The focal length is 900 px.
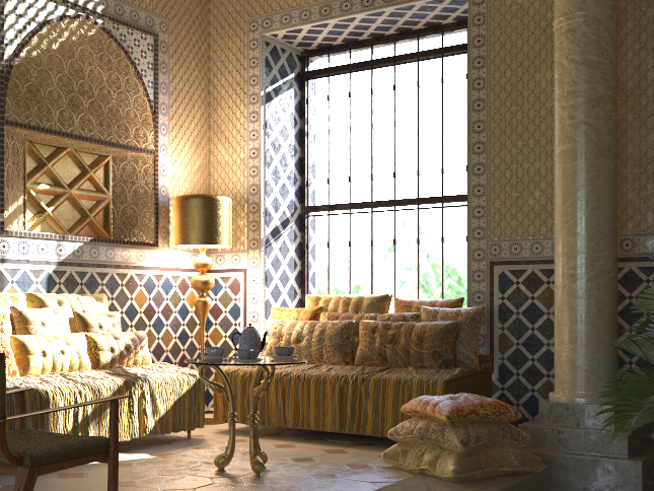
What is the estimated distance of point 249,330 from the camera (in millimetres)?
7748

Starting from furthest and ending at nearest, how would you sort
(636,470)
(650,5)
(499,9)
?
(499,9) → (650,5) → (636,470)

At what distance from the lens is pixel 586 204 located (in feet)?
28.4

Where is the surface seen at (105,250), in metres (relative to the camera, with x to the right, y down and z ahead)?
(-2.59, 0.05, 10.37)

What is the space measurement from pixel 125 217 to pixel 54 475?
13.8ft

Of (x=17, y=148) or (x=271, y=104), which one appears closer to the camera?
(x=17, y=148)

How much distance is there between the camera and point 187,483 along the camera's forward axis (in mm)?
7151

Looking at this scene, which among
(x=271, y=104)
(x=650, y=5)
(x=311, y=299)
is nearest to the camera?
(x=650, y=5)

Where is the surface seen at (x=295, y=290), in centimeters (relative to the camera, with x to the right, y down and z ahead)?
(-43, 62, 1230)

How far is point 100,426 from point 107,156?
149 inches

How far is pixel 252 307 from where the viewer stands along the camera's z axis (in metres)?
11.6

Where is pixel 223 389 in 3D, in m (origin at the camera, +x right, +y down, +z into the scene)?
(-0.90, 1.25, 7.72)

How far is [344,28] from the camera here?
11.7 meters

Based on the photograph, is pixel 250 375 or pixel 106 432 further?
pixel 250 375

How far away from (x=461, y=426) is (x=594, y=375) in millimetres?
1693

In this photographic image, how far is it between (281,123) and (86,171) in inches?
112

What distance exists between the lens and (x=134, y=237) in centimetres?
1097

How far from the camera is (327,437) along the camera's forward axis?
9.79 metres

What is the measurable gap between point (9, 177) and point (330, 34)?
15.5 ft

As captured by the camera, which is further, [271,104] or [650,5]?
[271,104]

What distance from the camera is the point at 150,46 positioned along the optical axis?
11.2 metres

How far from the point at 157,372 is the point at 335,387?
6.19 feet

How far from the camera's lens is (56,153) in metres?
10.1
